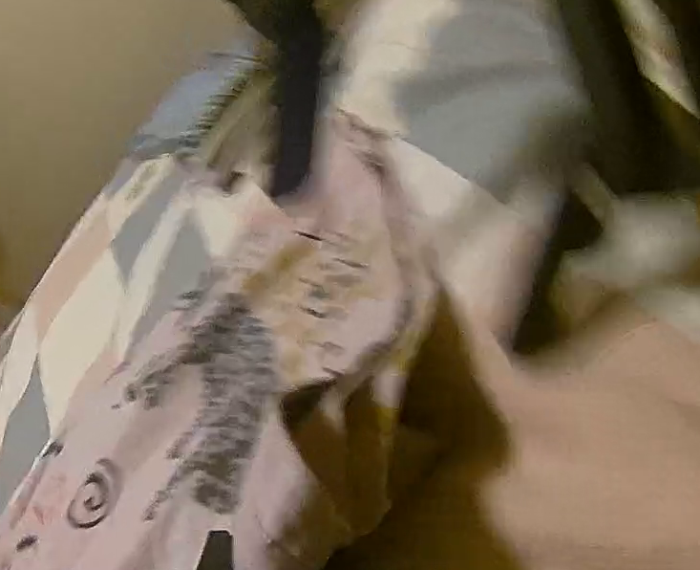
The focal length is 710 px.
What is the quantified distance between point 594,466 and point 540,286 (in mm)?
37

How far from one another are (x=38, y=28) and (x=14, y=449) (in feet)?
5.301

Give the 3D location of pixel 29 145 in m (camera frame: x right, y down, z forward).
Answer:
(-0.972, -0.452, 2.010)

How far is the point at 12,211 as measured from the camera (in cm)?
214.3

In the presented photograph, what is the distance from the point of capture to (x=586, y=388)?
5.51 inches

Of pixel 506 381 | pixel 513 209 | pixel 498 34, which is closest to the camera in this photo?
pixel 506 381

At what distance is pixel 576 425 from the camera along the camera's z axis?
0.445 feet

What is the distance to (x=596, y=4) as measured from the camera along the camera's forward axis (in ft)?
0.338

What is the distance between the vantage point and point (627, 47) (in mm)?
103

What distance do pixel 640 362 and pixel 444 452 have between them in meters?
0.050

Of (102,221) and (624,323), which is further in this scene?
(102,221)

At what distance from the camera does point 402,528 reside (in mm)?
153

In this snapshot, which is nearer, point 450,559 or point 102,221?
point 450,559

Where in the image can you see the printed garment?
[187,359]

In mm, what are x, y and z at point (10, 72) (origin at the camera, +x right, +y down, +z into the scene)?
(-980, -659, 1872)

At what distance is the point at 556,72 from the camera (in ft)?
0.766

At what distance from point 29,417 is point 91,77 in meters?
1.548

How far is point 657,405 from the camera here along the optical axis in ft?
0.410
